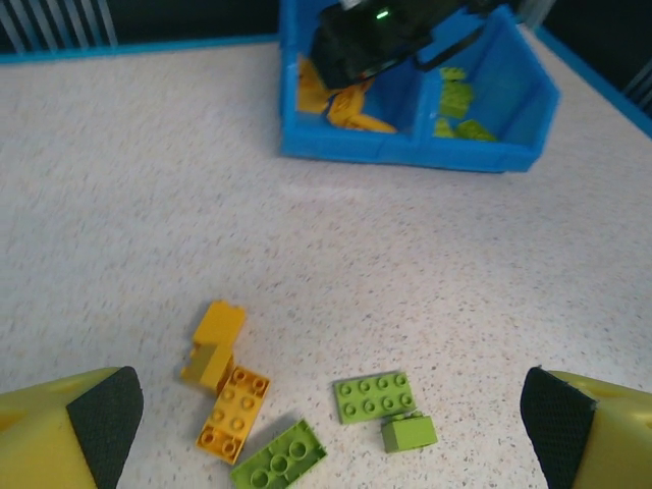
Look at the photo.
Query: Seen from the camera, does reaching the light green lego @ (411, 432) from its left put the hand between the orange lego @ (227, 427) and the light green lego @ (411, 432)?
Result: yes
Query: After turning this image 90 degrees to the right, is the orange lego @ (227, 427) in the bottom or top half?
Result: top
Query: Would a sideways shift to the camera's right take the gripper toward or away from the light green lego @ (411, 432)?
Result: toward
